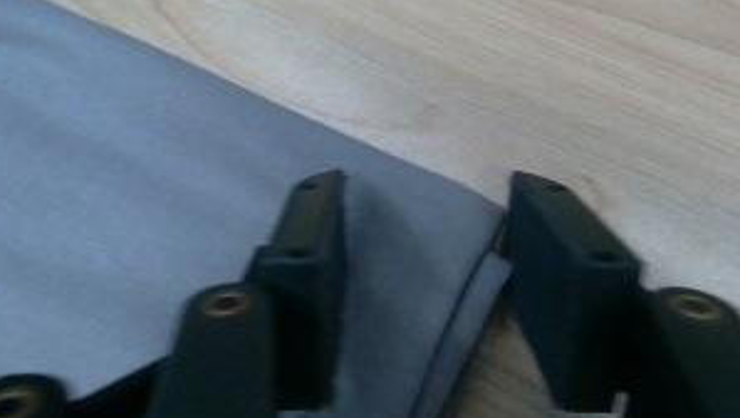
Q: Under 20 cm from the camera, the cloth at [73, 171]? Return a boolean.
A: true
Q: camera to the point at [377, 382] distance pls
A: 8.8 cm
Q: Would the point at [506, 134] be farther from the viewpoint than the point at [419, 396]? Return a boolean.
A: true
Q: Please report the distance between the lens and the point at [525, 102].
A: 12.7 cm
Q: Find the distance between the point at [402, 374] and the camera.
A: 8.8 cm
Q: Depth of the point at [612, 40] minus depth of the point at [97, 367]?
A: 3.4 cm
